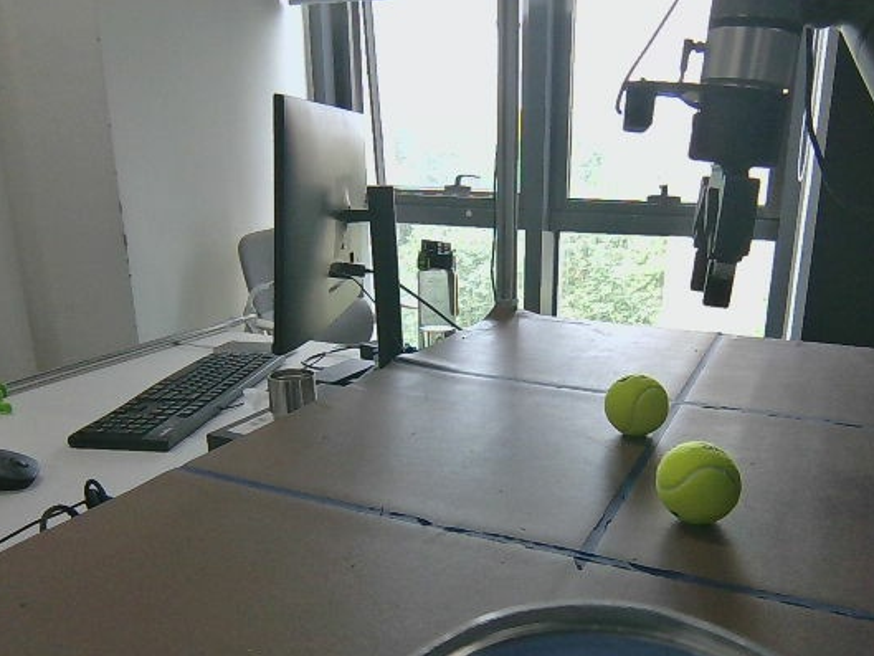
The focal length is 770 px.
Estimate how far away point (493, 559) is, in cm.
57.4
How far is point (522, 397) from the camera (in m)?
0.95
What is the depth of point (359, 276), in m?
1.28
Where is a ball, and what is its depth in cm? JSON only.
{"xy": [698, 476], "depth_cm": 60.4}
